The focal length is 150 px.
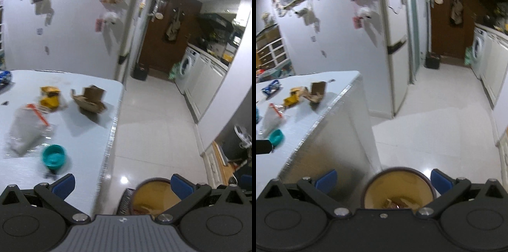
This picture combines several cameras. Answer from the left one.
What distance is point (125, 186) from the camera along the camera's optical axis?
1010 millimetres

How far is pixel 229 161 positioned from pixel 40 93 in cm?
145.0

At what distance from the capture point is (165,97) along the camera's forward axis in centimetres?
218.8

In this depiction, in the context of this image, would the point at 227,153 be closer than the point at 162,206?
No

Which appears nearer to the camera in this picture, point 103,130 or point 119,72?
point 103,130

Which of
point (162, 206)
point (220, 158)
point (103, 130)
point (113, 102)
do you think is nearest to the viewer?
point (103, 130)

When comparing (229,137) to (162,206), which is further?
(229,137)

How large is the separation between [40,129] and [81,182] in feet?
0.483

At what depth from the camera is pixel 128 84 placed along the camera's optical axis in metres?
2.241

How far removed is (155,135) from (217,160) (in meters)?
0.679

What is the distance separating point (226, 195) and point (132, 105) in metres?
1.751

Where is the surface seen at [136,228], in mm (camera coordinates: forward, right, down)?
(49, 5, 42)

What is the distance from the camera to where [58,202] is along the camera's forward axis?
0.217ft

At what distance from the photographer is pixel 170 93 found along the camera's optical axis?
2328mm

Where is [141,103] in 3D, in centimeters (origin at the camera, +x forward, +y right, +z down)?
(188.3, 19.7, -30.1)

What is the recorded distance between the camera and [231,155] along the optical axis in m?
1.058

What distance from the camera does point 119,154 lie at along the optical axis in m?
1.221

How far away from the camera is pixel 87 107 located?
35.3 cm

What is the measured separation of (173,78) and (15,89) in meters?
2.967

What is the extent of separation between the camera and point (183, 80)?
2.397 metres

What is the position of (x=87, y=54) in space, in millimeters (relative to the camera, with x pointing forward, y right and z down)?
(958, -279, -538)

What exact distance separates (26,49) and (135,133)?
4.365 ft

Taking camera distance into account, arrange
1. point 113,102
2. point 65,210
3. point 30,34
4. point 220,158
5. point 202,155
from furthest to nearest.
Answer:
point 202,155
point 220,158
point 30,34
point 113,102
point 65,210
